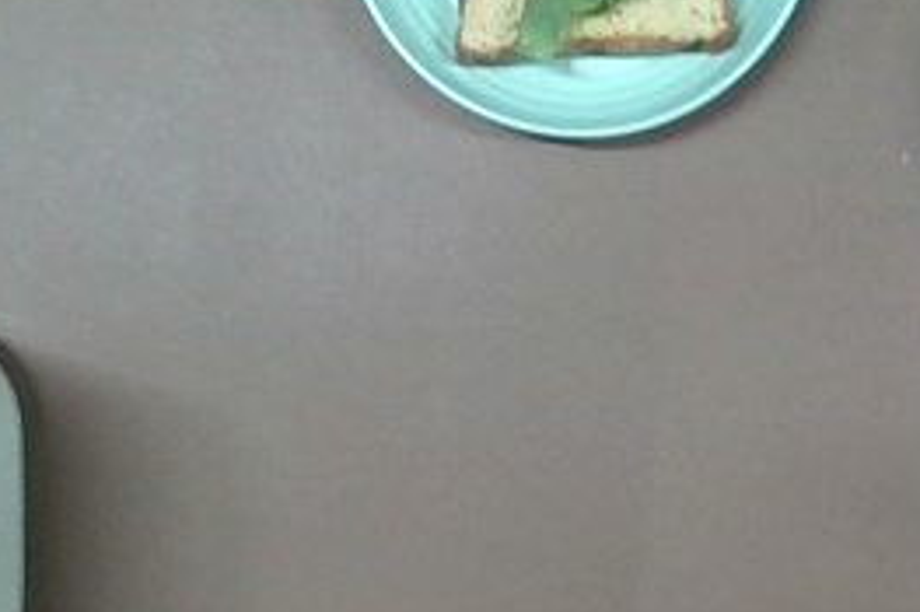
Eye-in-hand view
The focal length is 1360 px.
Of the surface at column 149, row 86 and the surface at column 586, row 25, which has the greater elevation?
The surface at column 586, row 25

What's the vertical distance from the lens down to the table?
60.0 cm

